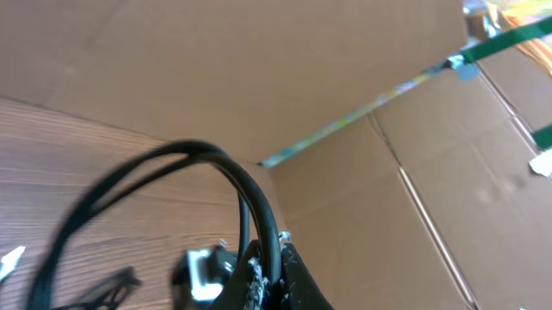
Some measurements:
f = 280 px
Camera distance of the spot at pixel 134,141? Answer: 663 millimetres
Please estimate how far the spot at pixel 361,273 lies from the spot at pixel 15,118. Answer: 907 millimetres
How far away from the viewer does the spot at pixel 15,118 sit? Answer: 484 millimetres
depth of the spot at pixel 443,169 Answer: 787 millimetres
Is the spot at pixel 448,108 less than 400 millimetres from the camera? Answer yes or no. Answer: no
